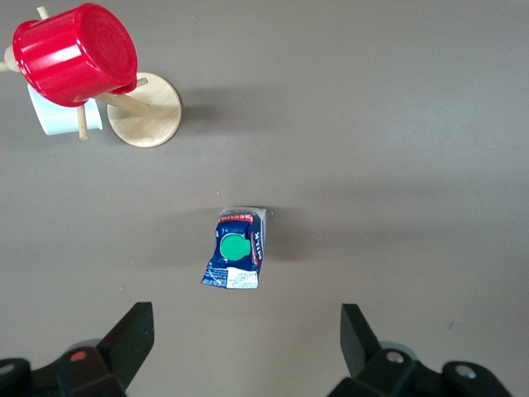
pre-approach TCP alignment for the cup @ (58, 119) - left: 243 millimeters, then up: 142 millimeters
end effector advance needed to reach the cup @ (58, 119) - 233 millimeters
